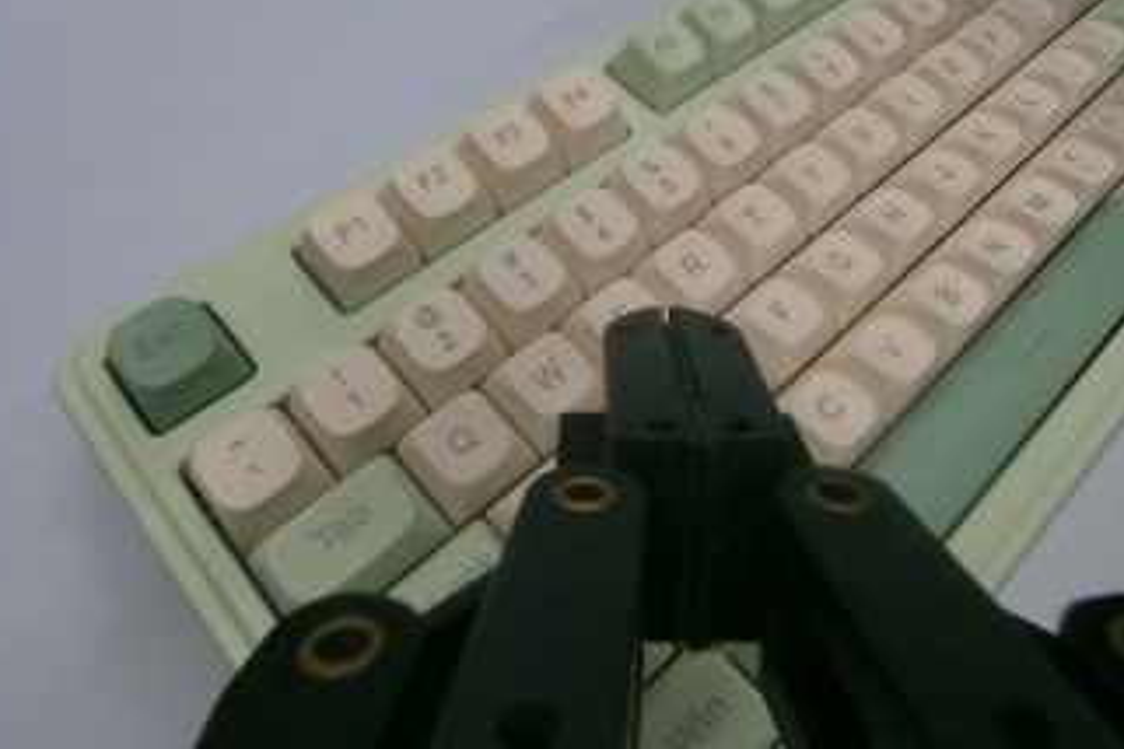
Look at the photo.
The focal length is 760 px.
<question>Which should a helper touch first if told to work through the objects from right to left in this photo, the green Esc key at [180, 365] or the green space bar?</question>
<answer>The green space bar.</answer>
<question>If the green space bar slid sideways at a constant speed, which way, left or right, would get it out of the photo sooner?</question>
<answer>Right.</answer>
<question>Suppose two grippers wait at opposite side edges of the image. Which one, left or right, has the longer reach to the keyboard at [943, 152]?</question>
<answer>Left.</answer>
